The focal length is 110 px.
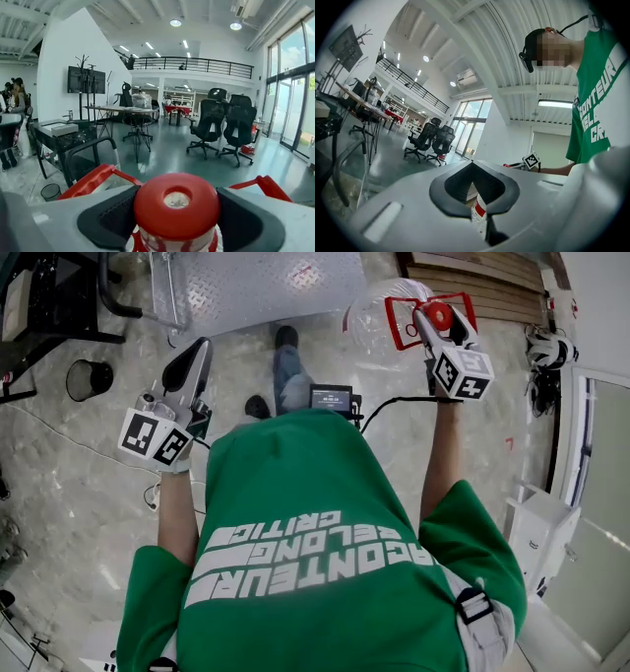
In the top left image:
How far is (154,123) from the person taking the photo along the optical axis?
14.442ft

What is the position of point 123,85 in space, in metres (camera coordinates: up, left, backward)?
(0.828, 0.714, -2.286)

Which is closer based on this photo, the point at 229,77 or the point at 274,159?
the point at 274,159

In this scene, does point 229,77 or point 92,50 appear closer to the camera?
point 92,50

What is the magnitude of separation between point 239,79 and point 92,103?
22.458ft

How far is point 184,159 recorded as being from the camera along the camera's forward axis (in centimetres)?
178.4

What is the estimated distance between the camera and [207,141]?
178.4 cm

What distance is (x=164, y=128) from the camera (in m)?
3.768

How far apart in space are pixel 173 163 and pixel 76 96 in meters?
3.105

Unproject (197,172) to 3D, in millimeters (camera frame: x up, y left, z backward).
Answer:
(-642, -526, -1416)

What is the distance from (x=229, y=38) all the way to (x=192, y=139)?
6.468 meters

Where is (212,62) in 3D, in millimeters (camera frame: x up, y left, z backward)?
(3681, -2947, -5485)

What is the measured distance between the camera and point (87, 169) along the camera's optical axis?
1274mm

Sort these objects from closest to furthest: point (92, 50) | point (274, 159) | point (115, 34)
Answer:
1. point (274, 159)
2. point (92, 50)
3. point (115, 34)

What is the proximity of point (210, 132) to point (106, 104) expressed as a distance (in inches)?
138.26

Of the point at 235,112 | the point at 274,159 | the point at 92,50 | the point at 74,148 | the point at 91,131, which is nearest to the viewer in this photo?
the point at 74,148

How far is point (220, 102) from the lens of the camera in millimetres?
1538

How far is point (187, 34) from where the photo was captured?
18.044ft

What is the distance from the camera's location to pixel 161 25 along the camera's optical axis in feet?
17.742

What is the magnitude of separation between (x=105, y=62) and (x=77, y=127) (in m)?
3.481

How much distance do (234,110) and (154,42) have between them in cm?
710.1

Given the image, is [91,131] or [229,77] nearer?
[91,131]

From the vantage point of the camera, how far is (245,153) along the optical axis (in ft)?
6.511
